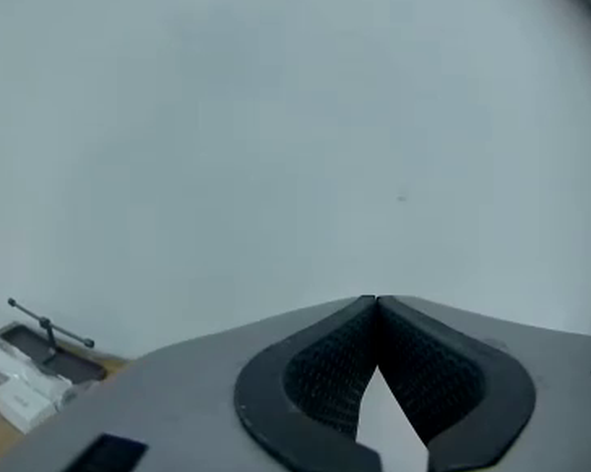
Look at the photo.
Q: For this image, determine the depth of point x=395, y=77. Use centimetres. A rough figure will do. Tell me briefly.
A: It's 48 cm away.
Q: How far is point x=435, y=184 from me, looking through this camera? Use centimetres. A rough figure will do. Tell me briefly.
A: The depth is 52 cm.
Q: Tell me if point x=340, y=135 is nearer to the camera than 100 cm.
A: Yep
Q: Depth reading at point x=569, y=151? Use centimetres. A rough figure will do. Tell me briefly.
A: Estimated at 54 cm.
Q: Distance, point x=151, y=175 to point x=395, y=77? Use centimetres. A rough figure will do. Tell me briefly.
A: The distance is about 59 cm.
